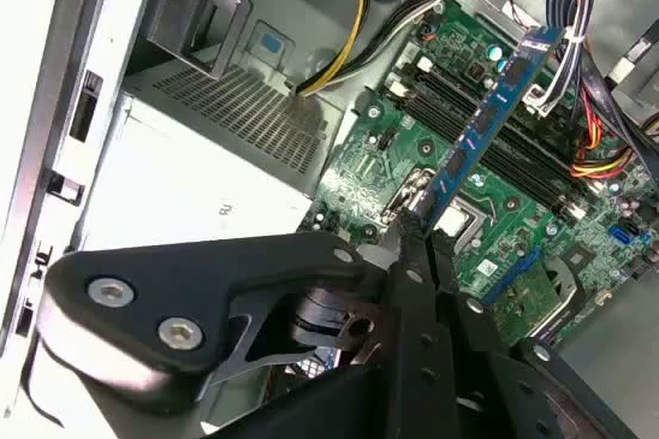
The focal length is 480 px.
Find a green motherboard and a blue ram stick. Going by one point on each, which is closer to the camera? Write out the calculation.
Green motherboard: at (498, 223), depth ≈ 35.2 cm
Blue ram stick: at (539, 43), depth ≈ 15.5 cm
Depths: 15.5 < 35.2
Closer to the camera: blue ram stick
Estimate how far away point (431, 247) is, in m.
0.154
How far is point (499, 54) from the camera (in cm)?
28.5
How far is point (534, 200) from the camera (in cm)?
33.9
